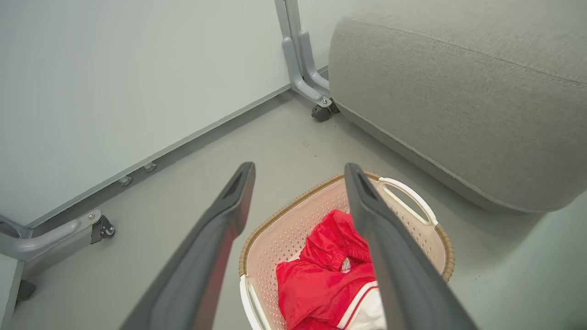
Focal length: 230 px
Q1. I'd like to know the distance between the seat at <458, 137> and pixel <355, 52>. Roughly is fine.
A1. 28 cm

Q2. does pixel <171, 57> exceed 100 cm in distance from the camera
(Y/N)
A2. N

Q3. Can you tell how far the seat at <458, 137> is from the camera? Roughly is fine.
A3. 38 cm

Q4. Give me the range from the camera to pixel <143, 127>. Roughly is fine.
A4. 64 cm

